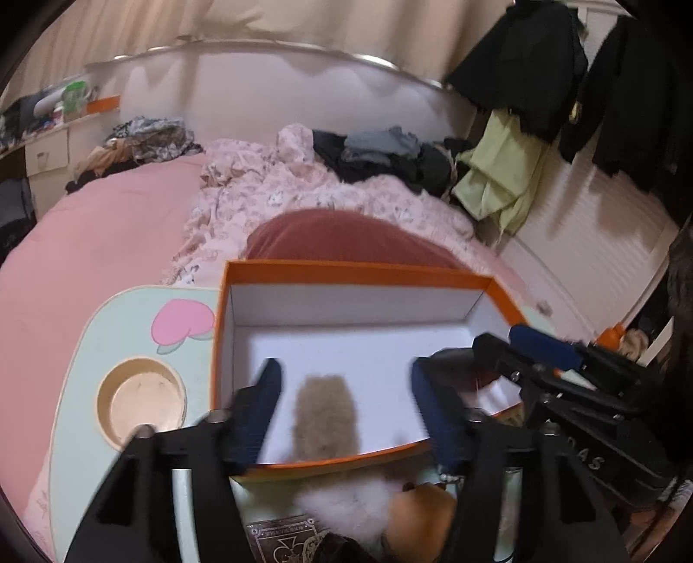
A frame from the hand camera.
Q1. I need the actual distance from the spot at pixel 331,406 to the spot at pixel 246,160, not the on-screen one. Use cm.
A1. 85.3 centimeters

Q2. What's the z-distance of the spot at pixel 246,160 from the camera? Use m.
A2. 0.764 meters

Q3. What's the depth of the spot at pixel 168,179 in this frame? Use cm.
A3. 74.4 centimeters

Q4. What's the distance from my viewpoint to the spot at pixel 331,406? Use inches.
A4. 6.9 inches

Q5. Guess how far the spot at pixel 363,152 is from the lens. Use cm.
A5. 86.5 centimeters

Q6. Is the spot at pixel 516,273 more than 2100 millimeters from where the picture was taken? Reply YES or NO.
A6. NO

